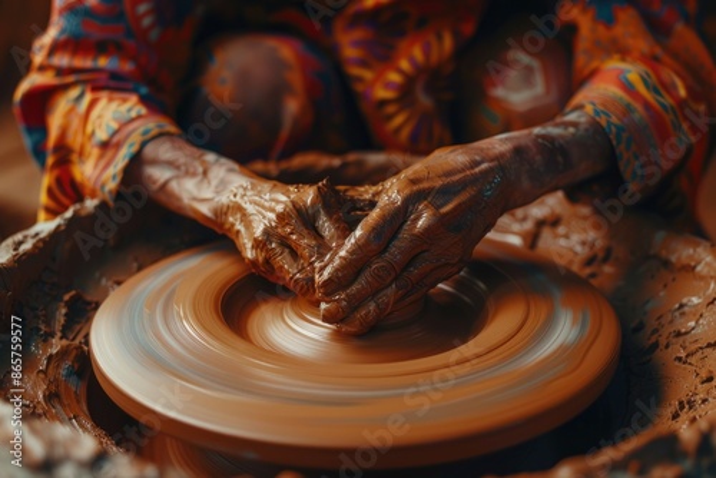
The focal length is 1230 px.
3D distance between the spinning pottery wheel near (352, 385) and the spot at (540, 79) - 0.553 m
depth at the spinning pottery wheel near (352, 385) - 0.881 m
nearest to cam (the spot at (244, 133)|the spot at (510, 165)) - The spot at (510, 165)
the spot at (540, 79) depth - 1.316 m
dist the spot at (244, 133) to the spot at (653, 113) - 0.428 m
the spot at (653, 113) camera range - 1.138 m
